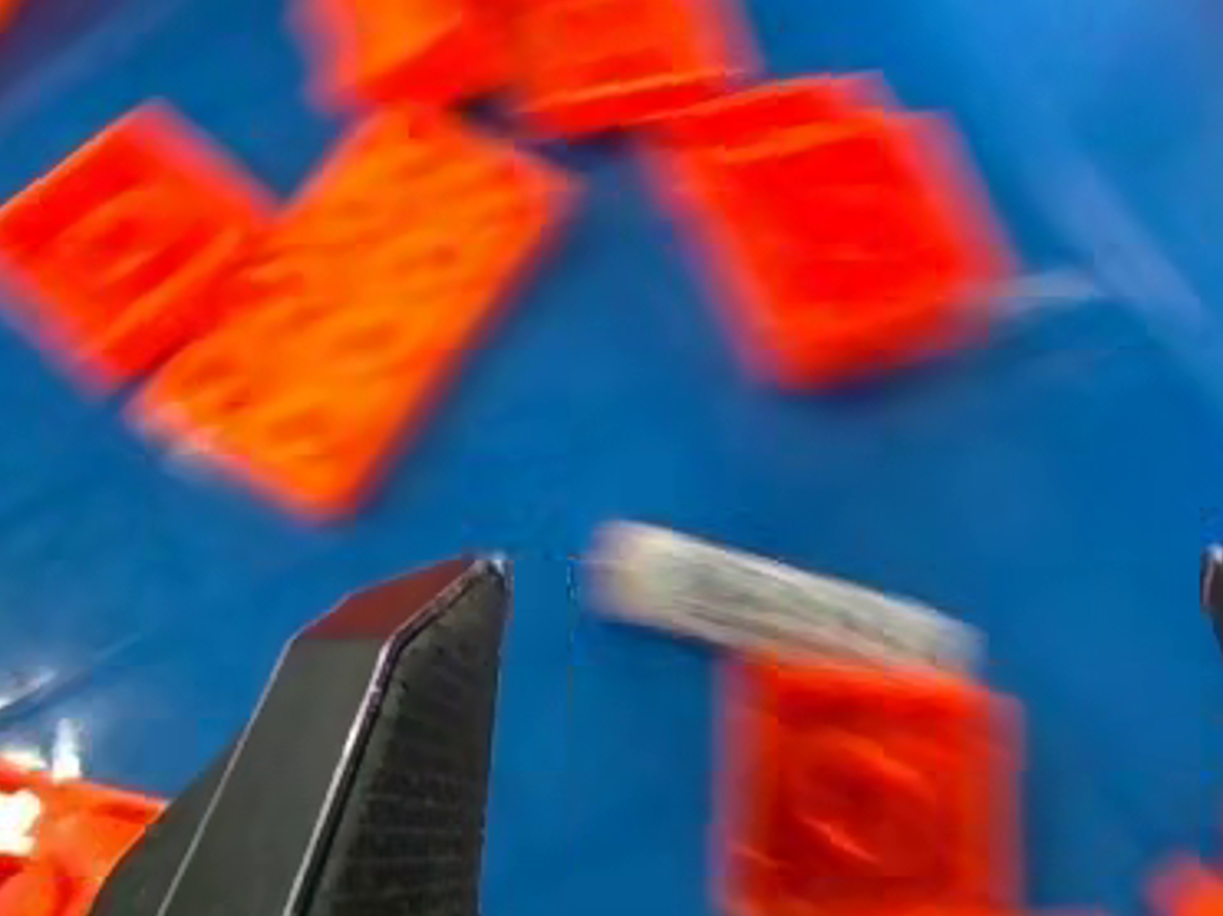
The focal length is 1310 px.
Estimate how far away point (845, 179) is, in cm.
19.0
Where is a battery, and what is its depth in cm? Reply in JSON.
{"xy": [779, 601], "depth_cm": 16.8}
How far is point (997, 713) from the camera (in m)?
0.166
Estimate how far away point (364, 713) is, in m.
0.074
